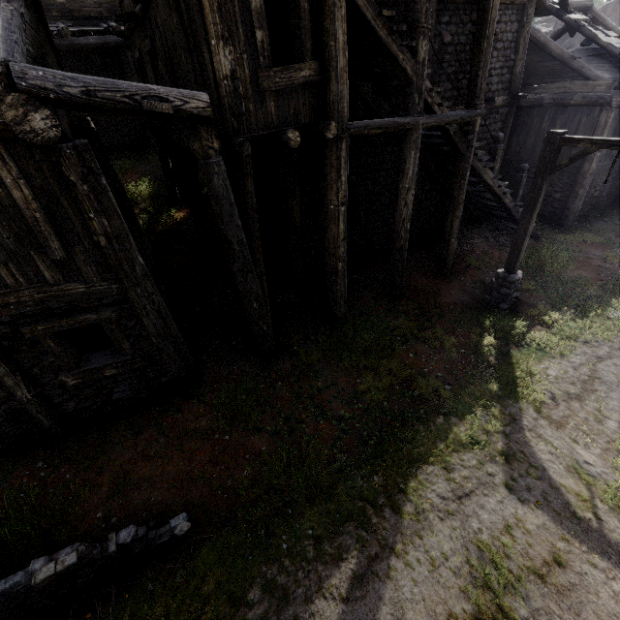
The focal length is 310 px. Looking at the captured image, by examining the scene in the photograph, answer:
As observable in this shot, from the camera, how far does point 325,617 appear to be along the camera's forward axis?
12.6ft

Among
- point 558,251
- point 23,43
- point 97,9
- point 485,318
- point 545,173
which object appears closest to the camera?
point 23,43

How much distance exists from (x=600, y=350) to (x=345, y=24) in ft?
30.7

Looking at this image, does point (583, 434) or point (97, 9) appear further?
point (97, 9)

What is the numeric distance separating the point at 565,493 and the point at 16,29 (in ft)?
36.0

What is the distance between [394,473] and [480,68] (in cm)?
987

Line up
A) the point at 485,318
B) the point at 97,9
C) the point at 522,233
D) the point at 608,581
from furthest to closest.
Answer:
the point at 97,9
the point at 485,318
the point at 522,233
the point at 608,581

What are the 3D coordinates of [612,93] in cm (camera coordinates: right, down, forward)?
(1154, -825, 1181)

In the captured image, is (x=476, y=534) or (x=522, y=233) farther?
(x=522, y=233)

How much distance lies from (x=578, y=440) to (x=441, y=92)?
10.7 m

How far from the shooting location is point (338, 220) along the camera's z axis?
7.61m

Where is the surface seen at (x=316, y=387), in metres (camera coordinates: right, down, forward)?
(0.14, 1.79, 7.11)

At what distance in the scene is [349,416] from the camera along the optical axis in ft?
21.2

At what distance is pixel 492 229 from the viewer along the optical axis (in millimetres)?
14125

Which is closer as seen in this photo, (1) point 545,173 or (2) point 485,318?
(1) point 545,173

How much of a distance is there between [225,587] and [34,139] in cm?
652

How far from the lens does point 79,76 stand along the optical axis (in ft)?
13.9

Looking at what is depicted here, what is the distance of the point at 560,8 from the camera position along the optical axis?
41.2ft

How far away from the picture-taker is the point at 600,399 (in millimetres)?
6562

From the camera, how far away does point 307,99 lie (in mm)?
6293

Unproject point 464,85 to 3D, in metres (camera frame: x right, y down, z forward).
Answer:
(5.32, -7.71, 10.66)

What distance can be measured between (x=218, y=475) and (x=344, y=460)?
2.28 m

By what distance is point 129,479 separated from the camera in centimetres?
543
